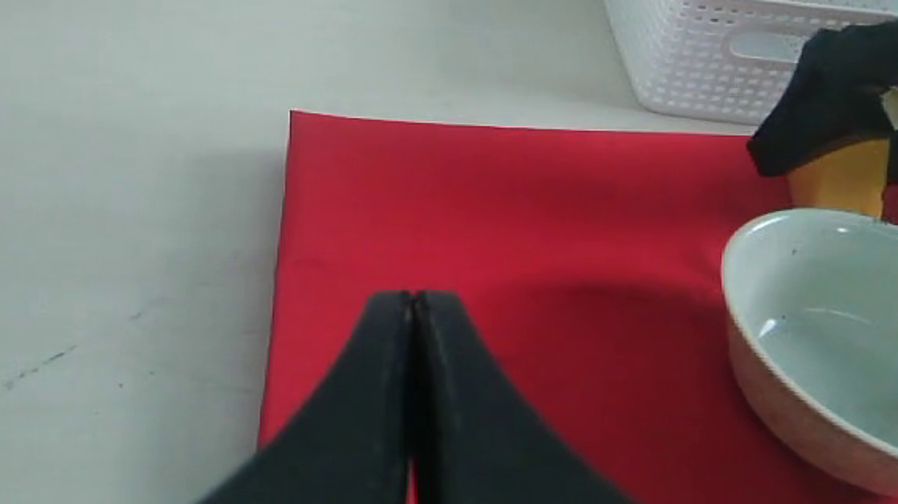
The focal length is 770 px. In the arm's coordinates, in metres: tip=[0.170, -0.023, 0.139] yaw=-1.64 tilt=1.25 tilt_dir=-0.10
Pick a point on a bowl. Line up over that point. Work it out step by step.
Bowl: pixel (832, 342)
Going straight down, the gripper lands: below the picture
Error right in the picture ≈ 0.190 m
Error up in the picture ≈ 0.128 m
Picture right, in the arm's axes = (cos(yaw), sin(yaw)) = (cos(-1.64), sin(-1.64)) = (-0.069, -0.998)
Picture up, in the arm's axes = (-sin(yaw), cos(yaw)) = (0.998, -0.069)
Move = error right × picture right + error up × picture up = 0.190 × (-0.069, -0.998) + 0.128 × (0.998, -0.069) = (0.115, -0.198) m
Goal = tip + move = (0.170, -0.023) + (0.115, -0.198) = (0.285, -0.221) m
Length of the move = √(0.115² + (-0.198)²) = 0.229 m
Lined up before moving (within 0.02 m)? 0.229 ≥ 0.02, so no
